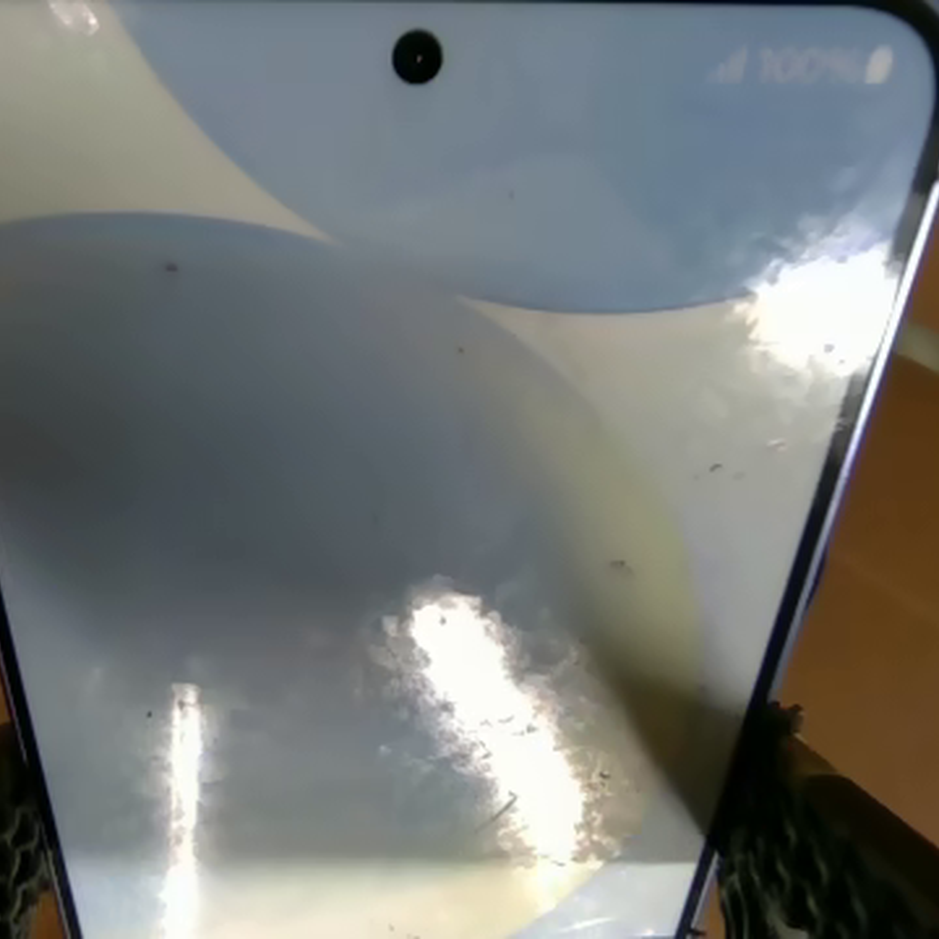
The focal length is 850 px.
Input: pointing at the phone: required horizontal and vertical move
Reply in plain English.
Output: In the plane at right angles to the fingers, the tool must move to align with the phone by 7 millimetres to the right and 36 millimetres up.
